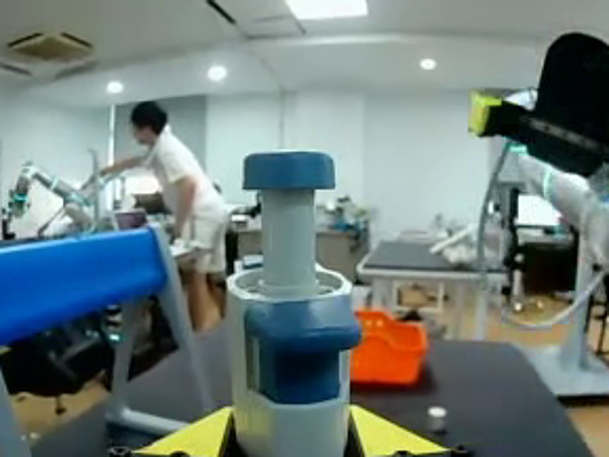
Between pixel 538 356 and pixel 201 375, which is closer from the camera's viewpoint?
pixel 201 375

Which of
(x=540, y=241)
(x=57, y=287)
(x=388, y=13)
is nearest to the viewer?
(x=57, y=287)

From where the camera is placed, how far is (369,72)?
4955 millimetres

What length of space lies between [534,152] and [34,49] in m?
4.61

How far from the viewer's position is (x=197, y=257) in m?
2.58

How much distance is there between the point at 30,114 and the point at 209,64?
247.2 cm

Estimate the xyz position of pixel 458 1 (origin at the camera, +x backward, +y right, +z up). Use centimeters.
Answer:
(-309.2, 123.2, 181.6)

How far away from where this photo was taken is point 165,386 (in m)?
0.67

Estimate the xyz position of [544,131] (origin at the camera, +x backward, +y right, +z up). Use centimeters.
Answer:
(-29.9, 18.2, 7.4)

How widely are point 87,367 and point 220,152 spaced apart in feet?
15.67

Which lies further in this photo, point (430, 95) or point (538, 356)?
point (430, 95)

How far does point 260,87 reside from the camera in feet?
18.33

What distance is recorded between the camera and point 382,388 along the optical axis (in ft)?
2.25

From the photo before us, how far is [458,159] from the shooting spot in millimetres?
5343

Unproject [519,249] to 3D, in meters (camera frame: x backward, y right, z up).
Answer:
(-4.432, 2.314, -0.211)

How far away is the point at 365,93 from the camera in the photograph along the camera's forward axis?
5.50 m

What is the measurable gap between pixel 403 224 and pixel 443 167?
2.886 ft

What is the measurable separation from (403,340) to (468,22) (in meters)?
3.60

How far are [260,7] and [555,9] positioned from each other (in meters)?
2.44

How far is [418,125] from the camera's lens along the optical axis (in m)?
5.41

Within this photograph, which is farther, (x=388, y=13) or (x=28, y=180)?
(x=388, y=13)

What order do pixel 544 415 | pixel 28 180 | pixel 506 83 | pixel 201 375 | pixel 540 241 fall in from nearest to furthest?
1. pixel 201 375
2. pixel 544 415
3. pixel 28 180
4. pixel 540 241
5. pixel 506 83

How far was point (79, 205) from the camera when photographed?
2749 millimetres
